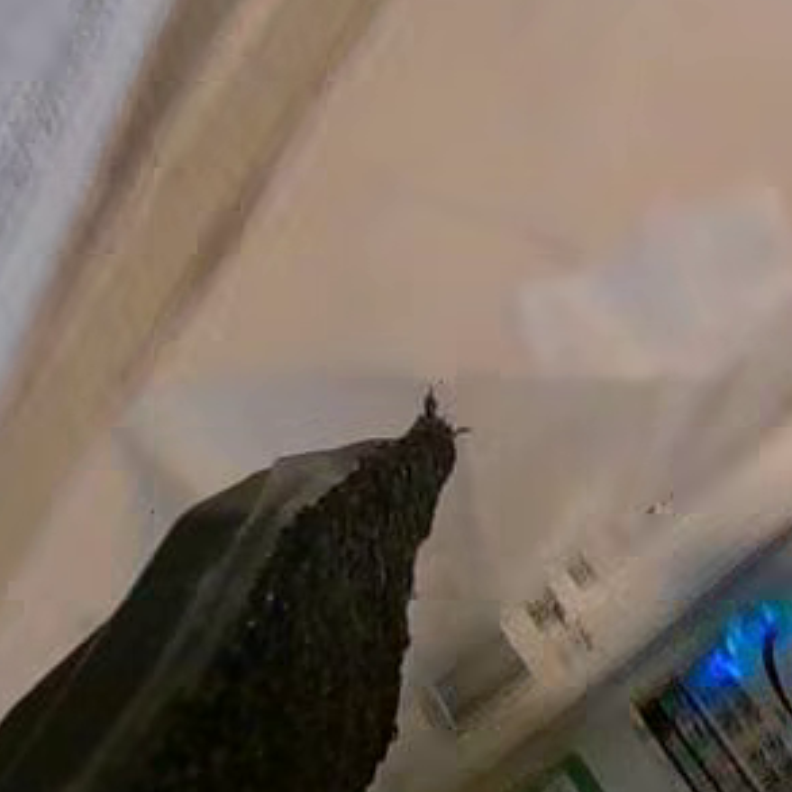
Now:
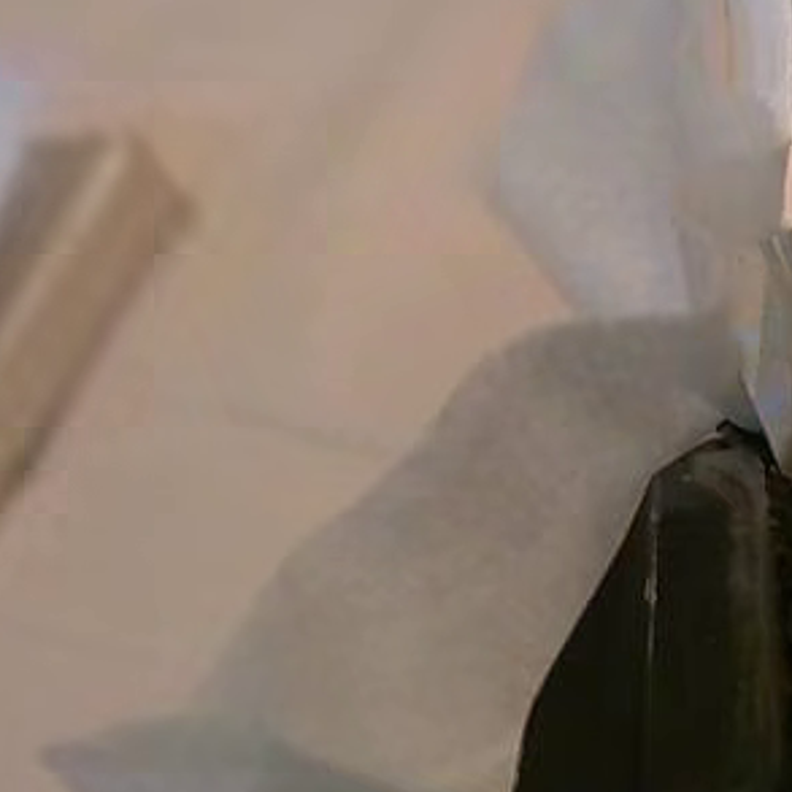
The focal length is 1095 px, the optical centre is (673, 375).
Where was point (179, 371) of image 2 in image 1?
[433, 168]
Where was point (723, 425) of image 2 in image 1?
moved
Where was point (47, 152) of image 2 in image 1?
out of view
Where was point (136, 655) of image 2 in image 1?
hidden
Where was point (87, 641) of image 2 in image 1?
hidden
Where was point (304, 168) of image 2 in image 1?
out of view
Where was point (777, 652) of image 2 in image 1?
on the gripper
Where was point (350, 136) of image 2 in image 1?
out of view
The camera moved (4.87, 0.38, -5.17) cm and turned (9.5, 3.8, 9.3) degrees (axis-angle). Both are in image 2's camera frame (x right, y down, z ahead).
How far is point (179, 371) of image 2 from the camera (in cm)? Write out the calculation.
In image 1: (433, 168)
Lens distortion: small
Corrected for the turn = (433, 168) rotated by (-9.5, -3.8, -9.3) degrees = (344, 397)
Shift in x = 344 − 179 = 165 px
Pixels from centre = 344 − 673 = -329 px
Depth = (focal length × move right − pixels from centre × move ahead) ÷ shift = (1095 × 4.87 − (-329) × (-5.17)) ÷ 165 = (5332.65 − 1700.93) ÷ 165 = 3631.72 ÷ 165 = 22.0 cm
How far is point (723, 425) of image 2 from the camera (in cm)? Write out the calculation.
In image 1: it moved, so can't triangulate
Depth ≈ 9.9 cm
